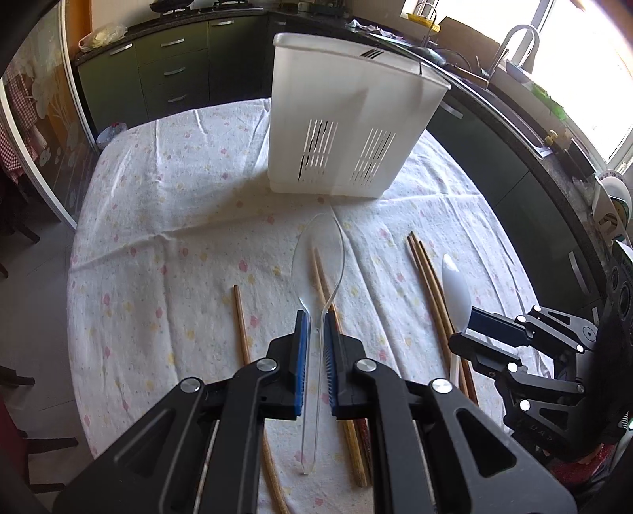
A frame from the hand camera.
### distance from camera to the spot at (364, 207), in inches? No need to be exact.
10

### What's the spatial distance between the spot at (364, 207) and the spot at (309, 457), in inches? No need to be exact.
10

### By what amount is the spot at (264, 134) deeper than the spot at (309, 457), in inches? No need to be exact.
6

